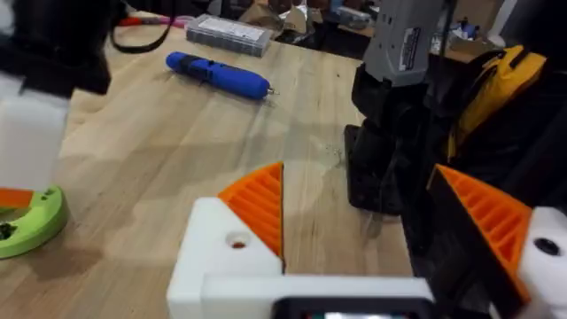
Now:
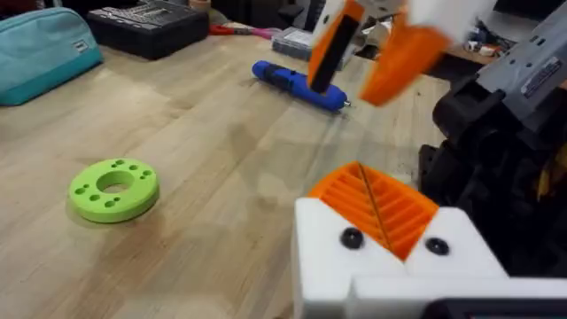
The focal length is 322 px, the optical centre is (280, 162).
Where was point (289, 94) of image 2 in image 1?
[209, 85]
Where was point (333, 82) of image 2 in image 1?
[254, 70]
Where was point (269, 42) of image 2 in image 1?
[183, 31]
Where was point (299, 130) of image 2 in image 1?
[224, 123]
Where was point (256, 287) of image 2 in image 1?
hidden
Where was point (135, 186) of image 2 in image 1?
[36, 210]
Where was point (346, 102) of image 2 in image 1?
[270, 89]
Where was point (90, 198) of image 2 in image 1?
out of view
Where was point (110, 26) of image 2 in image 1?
out of view
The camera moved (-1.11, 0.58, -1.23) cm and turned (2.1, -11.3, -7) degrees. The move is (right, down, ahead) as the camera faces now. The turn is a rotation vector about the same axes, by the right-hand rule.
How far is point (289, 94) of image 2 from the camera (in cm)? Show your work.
Same point in image 1: (209, 85)
Lens distortion: small
With the camera's turn undone = (209, 85) rotated by (-2.1, 11.3, 7) degrees = (283, 95)
Shift in x = 283 − 289 = -6 px, too small to triangulate
Estimated depth ≈ 64.7 cm
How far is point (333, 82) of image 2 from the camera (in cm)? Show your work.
Same point in image 1: (254, 70)
Lens distortion: small
With the camera's turn undone = (254, 70) rotated by (-2.1, 11.3, 7) degrees = (328, 83)
Shift in x = 328 − 333 = -5 px, too small to triangulate
Estimated depth ≈ 72.7 cm
